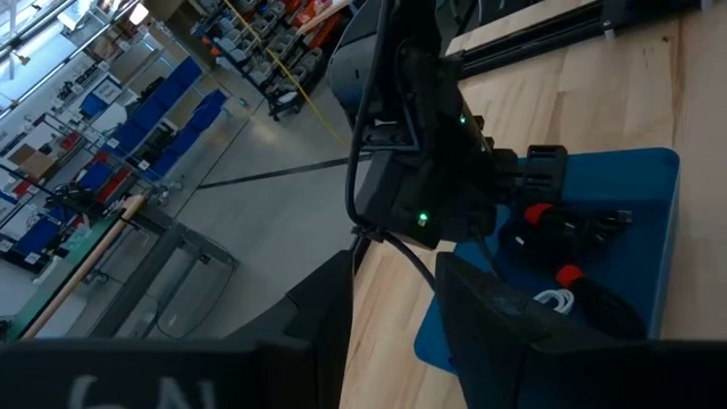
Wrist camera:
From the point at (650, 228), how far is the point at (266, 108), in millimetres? 5123 millimetres or so.
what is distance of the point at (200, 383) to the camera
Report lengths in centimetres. The camera is 3.4 centimetres from the point at (200, 383).
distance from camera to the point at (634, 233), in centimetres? It's roughly 36.4 centimetres from the lens.
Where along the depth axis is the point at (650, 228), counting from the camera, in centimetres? Around 35.8 centimetres.
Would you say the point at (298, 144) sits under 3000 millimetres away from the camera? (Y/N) N
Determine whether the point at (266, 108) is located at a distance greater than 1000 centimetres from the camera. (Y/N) N
